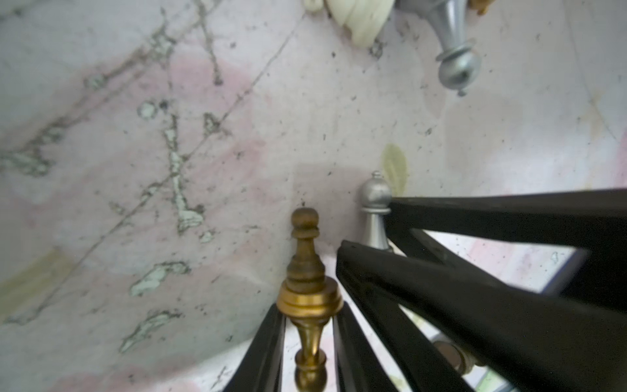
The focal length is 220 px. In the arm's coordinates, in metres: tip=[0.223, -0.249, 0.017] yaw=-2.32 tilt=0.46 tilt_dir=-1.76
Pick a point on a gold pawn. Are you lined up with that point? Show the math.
Gold pawn: at (310, 301)
Where the gripper would land: (309, 315)
Gap right in the image ≈ -0.005 m
Gap up in the image ≈ 0.017 m
Image right, in the arm's axes = (cos(yaw), sin(yaw)) = (cos(-2.32), sin(-2.32)) = (-0.681, -0.732)
Image up, in the arm's axes = (-sin(yaw), cos(yaw)) = (0.732, -0.681)
Move = gap right · image right + gap up · image up = -0.005 · (-0.681, -0.732) + 0.017 · (0.732, -0.681) = (0.016, -0.008) m
Target = tip + move = (0.223, -0.249) + (0.016, -0.008) = (0.239, -0.257) m
Length of the move = √(0.016² + (-0.008)²) = 0.018 m
Lined up (within 0.02 m)? 0.018 < 0.02, so yes
